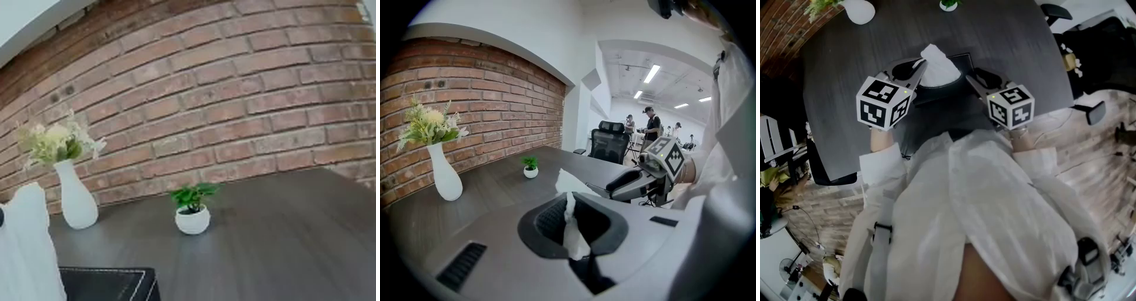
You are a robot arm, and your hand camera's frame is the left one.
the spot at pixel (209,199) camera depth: 22.3in
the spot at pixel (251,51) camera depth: 26.1in
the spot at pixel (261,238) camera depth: 13.2in
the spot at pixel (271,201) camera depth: 18.9in
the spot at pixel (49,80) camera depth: 26.2in
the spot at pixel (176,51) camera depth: 26.2in
